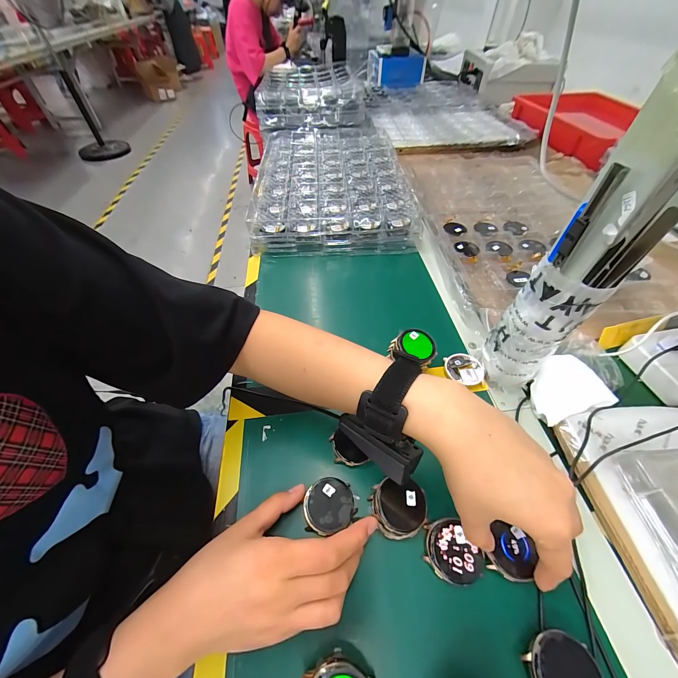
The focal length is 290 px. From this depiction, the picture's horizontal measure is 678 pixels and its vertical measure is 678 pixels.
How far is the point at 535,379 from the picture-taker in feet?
1.08

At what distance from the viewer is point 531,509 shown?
0.18 meters

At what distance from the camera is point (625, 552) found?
0.787ft

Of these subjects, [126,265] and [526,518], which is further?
[126,265]

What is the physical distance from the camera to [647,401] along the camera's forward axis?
12.95 inches

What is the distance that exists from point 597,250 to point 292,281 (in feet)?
1.47

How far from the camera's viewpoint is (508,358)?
30.0 cm

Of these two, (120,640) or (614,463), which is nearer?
(120,640)

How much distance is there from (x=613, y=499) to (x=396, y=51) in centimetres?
144.9

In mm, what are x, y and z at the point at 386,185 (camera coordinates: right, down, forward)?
(96, -310, 585)

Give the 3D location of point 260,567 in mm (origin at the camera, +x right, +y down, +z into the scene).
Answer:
(-54, 156, 198)

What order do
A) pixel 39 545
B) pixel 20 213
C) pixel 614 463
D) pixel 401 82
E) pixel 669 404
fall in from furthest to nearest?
pixel 401 82
pixel 669 404
pixel 614 463
pixel 39 545
pixel 20 213

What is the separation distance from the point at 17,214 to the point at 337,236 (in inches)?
15.48

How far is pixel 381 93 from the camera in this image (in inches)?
40.51

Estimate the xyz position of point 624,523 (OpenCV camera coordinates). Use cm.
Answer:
(24.4, 15.7, 24.7)

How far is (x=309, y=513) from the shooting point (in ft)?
0.83

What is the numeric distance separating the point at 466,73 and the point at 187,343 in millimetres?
1410

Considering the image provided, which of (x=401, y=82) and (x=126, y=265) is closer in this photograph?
(x=126, y=265)

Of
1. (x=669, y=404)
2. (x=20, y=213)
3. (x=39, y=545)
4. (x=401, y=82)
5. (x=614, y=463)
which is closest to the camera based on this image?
(x=20, y=213)

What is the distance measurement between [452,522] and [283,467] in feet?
0.55

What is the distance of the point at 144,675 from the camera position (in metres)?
0.19

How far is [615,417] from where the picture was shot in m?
0.30

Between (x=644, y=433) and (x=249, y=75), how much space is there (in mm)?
2294
